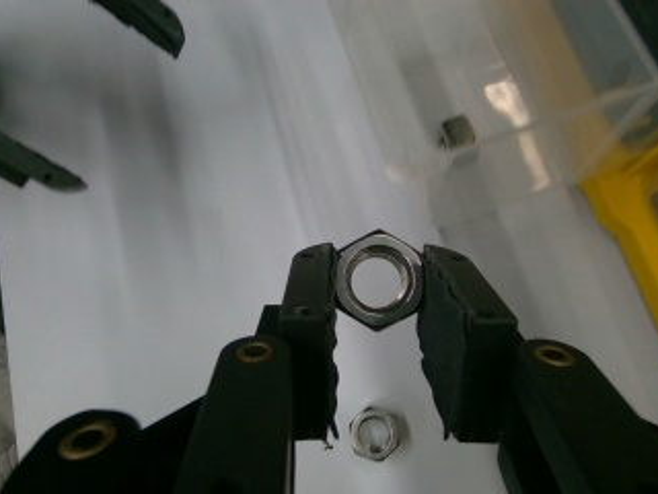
Q: Please estimate how far the spot at pixel x=270, y=313 lies from the hex nut near x=377, y=280. Give it in m. Roughly is fine. Reply in plain English.
A: I'd say 0.14m.
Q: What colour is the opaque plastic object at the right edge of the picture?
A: Yellow
Q: Give me the depth of the spot at pixel x=416, y=114. Give it in m. Roughly is fine. Reply in plain English.
A: Maybe 0.25m.
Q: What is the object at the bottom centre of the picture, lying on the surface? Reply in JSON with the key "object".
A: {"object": "hex nut"}
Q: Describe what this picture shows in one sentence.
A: A black two-fingered gripper holds a metal nut above a pale surface, with another nut lying below and a clear plastic container nearby.
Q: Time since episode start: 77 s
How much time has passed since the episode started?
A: 77 seconds
Q: Is the hex nut near x=377, y=280 more than 0.09m from where the picture was taken?
A: yes
